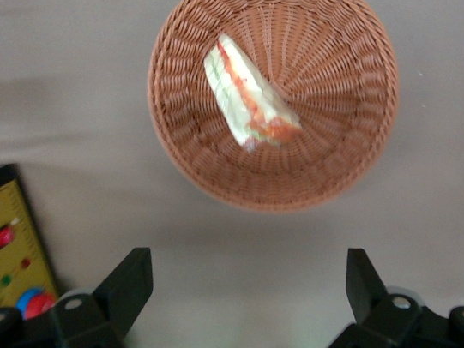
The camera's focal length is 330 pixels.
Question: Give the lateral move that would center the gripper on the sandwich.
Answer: left by 1.4 cm

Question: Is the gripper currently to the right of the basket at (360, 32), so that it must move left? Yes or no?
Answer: no

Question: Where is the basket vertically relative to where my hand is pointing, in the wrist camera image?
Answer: up by 14.5 cm

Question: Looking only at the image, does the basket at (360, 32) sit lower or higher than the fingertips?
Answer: higher

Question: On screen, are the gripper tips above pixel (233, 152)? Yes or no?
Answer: no

